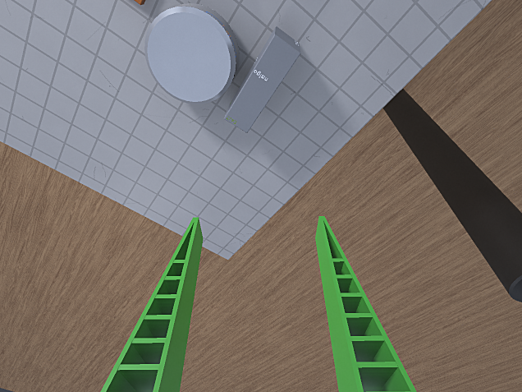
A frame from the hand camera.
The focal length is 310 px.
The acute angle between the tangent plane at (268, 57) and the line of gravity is 90°.
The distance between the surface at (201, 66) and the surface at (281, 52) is 77 millimeters.
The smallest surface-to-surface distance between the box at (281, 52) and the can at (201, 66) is 10 millimeters.
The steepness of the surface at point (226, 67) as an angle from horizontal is 1°.
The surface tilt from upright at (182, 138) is 90°.
